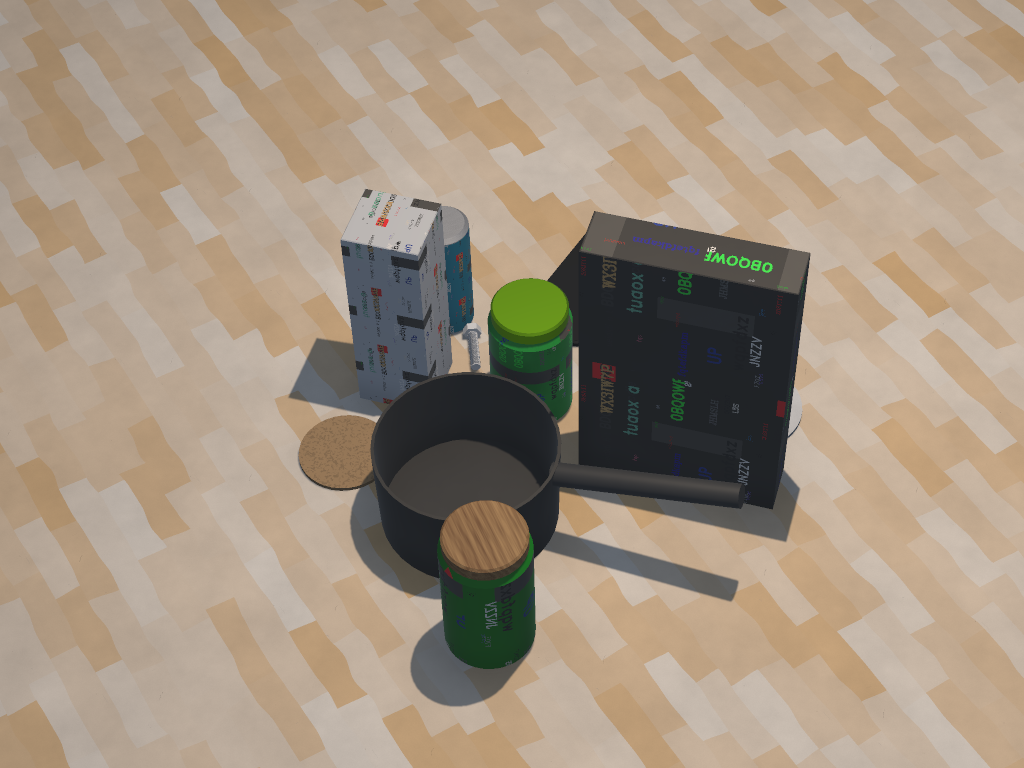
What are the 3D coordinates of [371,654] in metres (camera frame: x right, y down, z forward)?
(-0.123, 0.237, 1.806)

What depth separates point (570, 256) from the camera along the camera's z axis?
209.8 centimetres

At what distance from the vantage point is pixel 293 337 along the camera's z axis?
2047 millimetres

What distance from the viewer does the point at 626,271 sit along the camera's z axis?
171.2 centimetres

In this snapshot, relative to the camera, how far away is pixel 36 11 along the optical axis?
2381 millimetres

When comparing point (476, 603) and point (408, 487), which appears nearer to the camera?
point (476, 603)

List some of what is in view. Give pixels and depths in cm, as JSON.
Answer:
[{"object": "box", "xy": [396, 293], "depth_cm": 185.9}, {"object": "bolt", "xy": [472, 338], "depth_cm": 202.5}]

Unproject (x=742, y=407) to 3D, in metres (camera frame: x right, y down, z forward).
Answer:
(0.201, 0.021, 1.799)

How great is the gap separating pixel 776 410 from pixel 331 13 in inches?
33.51

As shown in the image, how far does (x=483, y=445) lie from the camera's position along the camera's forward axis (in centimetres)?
194.8

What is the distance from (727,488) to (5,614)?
0.652 meters

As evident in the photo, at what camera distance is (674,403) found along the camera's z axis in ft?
5.978

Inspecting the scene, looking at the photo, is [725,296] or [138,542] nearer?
[725,296]

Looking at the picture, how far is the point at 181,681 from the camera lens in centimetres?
179.2

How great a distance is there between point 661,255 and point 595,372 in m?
0.160

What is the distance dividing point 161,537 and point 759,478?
21.61 inches

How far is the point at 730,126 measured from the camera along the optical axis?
7.312 feet
